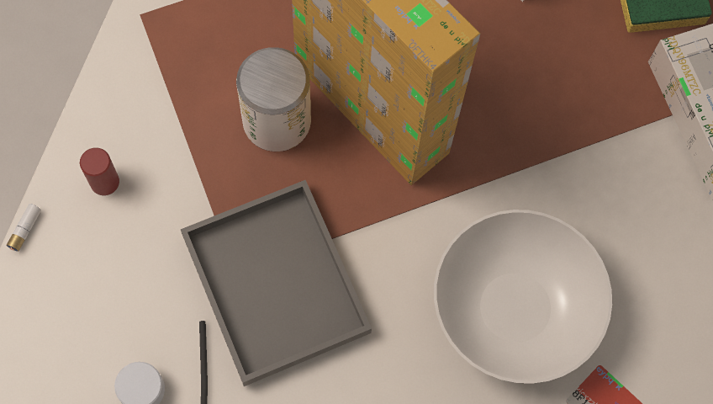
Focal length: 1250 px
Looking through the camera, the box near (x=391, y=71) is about 1.15 metres away.
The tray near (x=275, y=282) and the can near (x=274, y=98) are 0.19 metres apart.
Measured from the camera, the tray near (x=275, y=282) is 1.29 metres away.
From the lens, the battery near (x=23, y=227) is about 1.30 metres away.
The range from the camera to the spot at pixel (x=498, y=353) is 1.27 metres.
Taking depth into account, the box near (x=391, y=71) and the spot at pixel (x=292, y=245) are 0.25 metres apart.
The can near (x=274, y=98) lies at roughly 1.24 metres from the camera.
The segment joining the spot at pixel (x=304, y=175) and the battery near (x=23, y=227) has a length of 0.30 metres.
